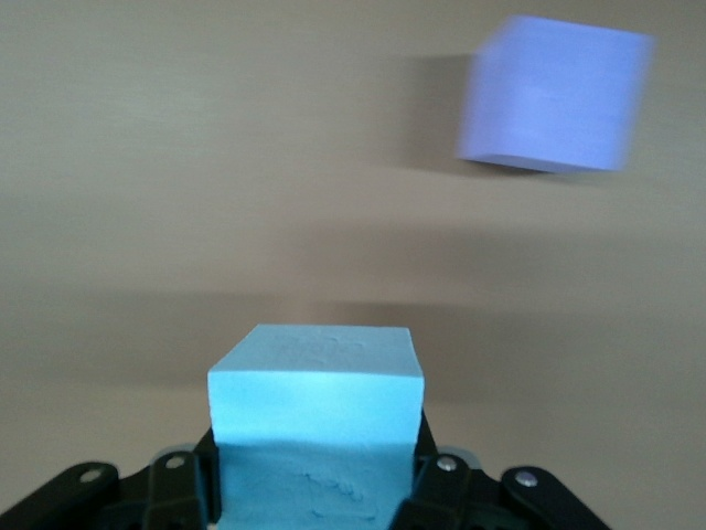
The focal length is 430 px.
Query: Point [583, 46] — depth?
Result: Depth: 19.1 cm.
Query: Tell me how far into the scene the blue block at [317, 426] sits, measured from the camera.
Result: Roughly 12.6 cm.
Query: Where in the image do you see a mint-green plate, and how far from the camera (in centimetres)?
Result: This photo doesn't show any mint-green plate.
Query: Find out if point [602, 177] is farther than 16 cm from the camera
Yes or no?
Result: yes
